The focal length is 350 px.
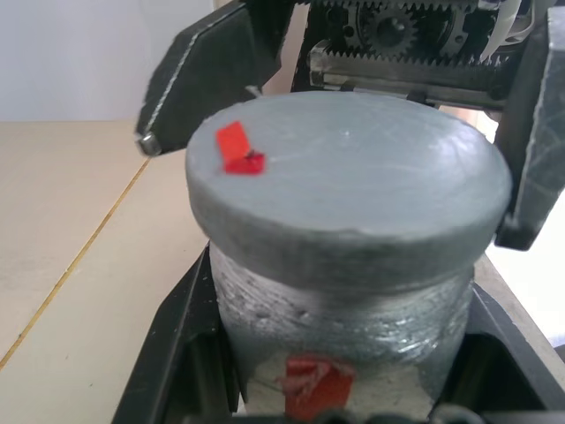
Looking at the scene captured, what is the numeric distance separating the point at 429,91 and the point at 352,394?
0.290ft

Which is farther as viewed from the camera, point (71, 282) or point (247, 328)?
point (71, 282)

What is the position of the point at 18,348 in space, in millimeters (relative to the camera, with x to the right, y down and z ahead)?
(-193, 98, 248)

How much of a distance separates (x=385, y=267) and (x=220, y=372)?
36 mm

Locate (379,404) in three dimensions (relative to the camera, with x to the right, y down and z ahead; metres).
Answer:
(0.017, 0.033, 0.060)

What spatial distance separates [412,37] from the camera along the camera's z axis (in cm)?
10.2

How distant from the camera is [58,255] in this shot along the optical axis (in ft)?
1.08

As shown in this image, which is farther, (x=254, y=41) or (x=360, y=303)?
(x=254, y=41)

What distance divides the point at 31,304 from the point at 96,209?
137 millimetres

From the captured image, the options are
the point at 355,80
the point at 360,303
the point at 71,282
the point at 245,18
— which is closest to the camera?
the point at 360,303

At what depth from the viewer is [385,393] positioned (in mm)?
60

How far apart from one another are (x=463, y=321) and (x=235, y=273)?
4.1cm

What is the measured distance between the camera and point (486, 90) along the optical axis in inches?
3.86

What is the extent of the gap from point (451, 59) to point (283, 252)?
8.4 cm

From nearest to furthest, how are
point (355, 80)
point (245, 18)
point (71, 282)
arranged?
1. point (245, 18)
2. point (355, 80)
3. point (71, 282)

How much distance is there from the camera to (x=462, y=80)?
0.330ft

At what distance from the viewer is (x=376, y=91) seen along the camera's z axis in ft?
0.37

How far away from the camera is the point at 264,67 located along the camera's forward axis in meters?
0.11

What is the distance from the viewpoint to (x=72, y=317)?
270 millimetres

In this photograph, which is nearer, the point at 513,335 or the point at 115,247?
the point at 513,335

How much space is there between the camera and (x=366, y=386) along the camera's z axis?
2.29 inches

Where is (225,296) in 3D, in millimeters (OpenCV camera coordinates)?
(-10, 14, 60)

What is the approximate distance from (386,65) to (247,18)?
4.6 centimetres
